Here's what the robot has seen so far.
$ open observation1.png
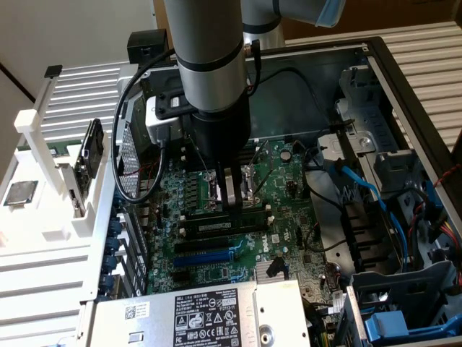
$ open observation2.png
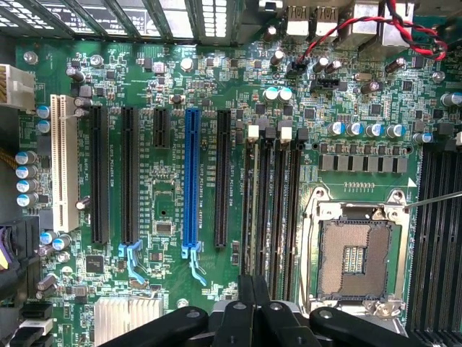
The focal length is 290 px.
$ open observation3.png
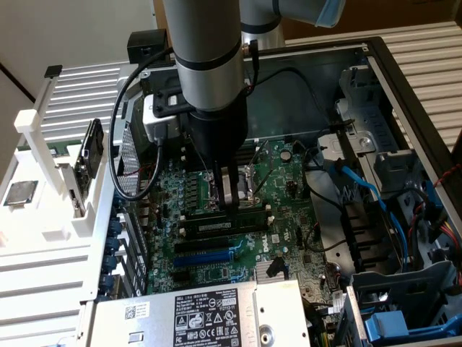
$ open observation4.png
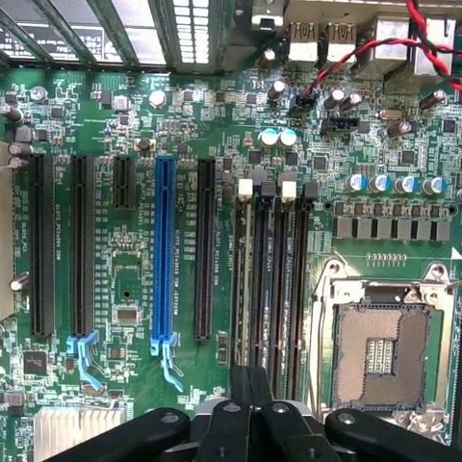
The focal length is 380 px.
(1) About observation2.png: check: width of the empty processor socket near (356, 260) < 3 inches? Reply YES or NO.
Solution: YES
